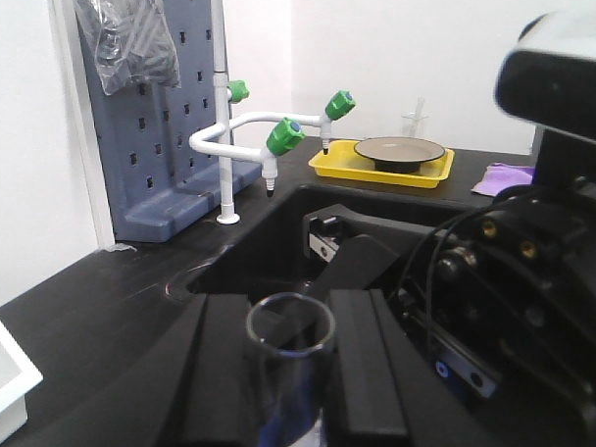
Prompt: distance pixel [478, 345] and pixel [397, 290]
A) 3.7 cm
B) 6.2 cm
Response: A

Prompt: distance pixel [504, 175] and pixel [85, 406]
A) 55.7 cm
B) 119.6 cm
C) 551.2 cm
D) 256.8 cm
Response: B

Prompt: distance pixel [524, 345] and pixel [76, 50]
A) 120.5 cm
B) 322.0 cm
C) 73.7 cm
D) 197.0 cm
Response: C

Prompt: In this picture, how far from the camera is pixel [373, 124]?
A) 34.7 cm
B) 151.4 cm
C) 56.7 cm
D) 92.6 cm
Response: B

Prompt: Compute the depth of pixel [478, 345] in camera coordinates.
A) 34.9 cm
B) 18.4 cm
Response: B

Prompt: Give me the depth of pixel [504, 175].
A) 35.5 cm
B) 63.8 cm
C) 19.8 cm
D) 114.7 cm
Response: D

